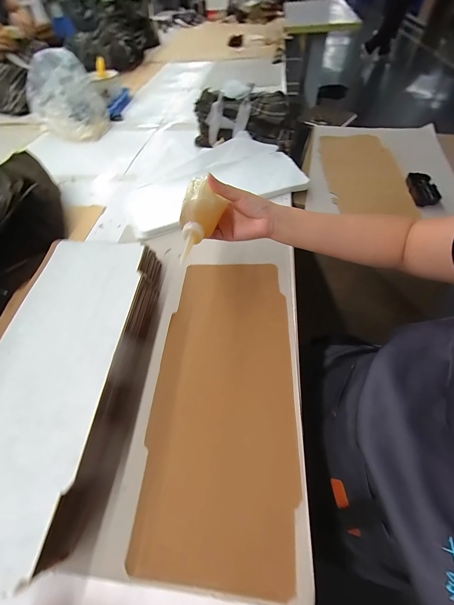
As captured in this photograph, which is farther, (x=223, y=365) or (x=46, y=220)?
(x=46, y=220)

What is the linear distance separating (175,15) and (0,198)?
7.475 ft

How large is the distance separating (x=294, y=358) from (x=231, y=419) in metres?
0.133

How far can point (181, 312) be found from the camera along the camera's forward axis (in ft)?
1.395

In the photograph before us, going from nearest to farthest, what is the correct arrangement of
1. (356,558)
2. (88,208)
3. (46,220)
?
(356,558), (46,220), (88,208)

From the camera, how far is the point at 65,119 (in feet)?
2.578

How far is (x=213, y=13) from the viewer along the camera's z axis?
5.700 ft

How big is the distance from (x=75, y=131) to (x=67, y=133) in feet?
0.114

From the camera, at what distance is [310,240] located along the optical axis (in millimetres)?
402

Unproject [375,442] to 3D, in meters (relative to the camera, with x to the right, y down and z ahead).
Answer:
(0.168, 0.158, 0.278)

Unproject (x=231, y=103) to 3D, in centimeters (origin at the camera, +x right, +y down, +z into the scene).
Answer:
(1.3, -55.6, 68.9)

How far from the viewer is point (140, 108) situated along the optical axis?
979 millimetres

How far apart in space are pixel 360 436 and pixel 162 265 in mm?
420

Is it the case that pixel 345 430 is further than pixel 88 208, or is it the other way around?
pixel 88 208

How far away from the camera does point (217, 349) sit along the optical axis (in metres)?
0.414

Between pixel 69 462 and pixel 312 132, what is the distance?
1.008 meters

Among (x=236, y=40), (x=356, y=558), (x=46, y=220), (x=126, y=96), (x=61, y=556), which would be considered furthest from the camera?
(x=236, y=40)

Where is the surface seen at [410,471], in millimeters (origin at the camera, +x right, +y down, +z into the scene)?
(183, 169, 246)

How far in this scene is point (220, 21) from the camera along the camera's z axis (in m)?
1.753

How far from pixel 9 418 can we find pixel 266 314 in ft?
1.235

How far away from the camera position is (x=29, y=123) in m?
0.896

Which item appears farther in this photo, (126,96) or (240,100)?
(126,96)

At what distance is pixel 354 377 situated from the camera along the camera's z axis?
0.403 m
